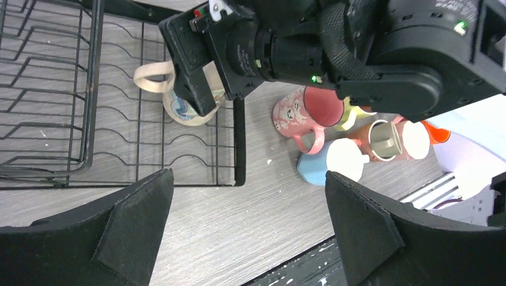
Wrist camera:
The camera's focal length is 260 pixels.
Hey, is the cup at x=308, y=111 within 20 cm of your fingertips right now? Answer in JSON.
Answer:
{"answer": false}
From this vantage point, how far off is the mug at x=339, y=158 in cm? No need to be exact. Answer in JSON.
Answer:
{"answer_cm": 44}
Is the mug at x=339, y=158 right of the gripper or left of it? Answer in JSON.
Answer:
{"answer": "right"}
